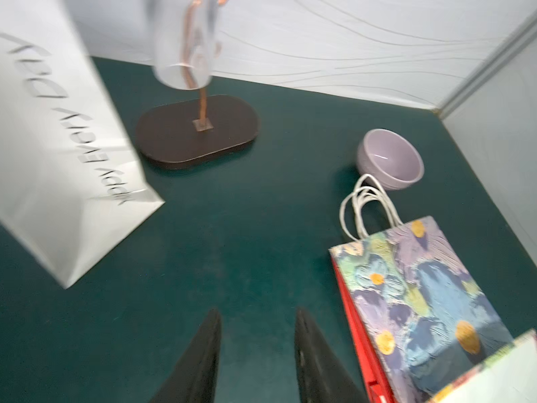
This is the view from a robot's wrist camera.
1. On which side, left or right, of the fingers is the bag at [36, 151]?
Left
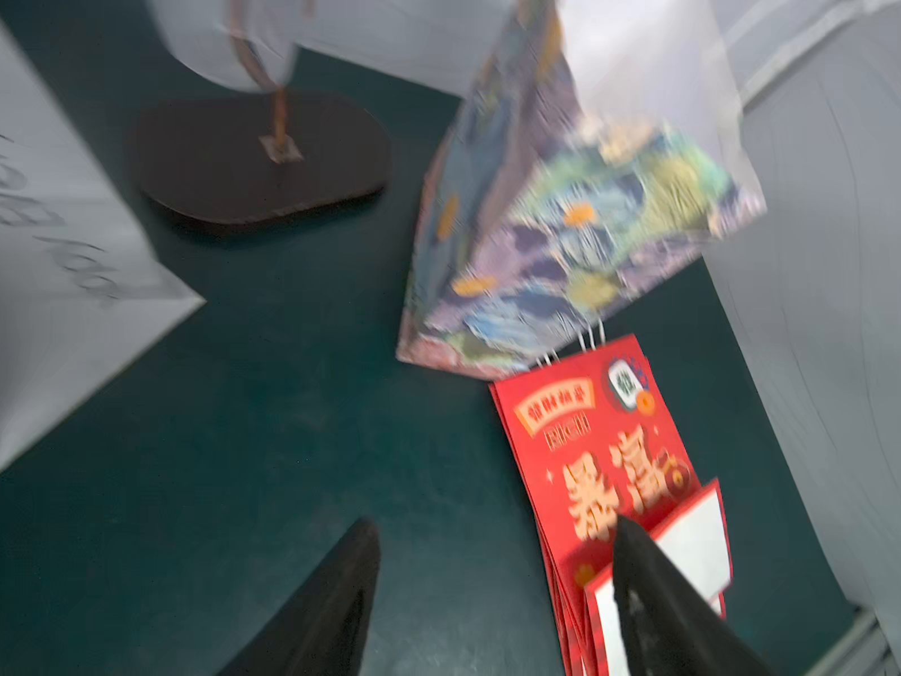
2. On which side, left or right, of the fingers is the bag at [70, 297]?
Left
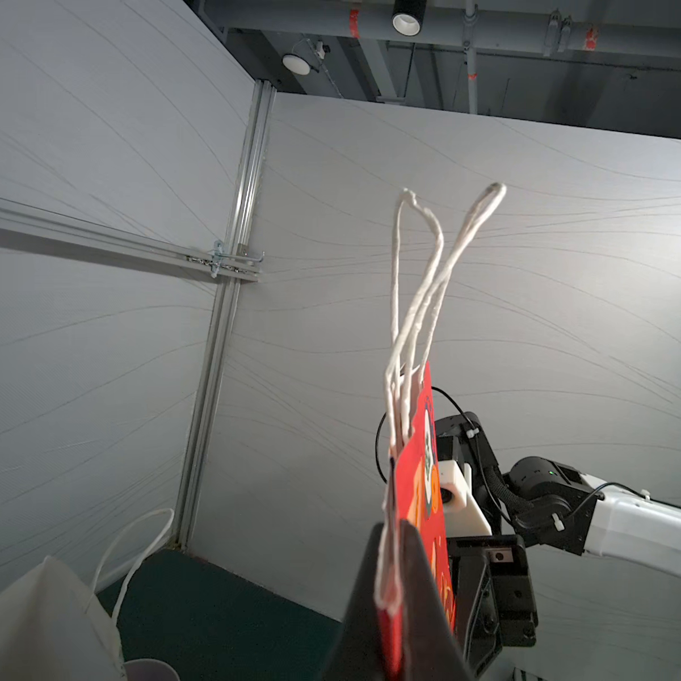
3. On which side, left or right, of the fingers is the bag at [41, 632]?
Left
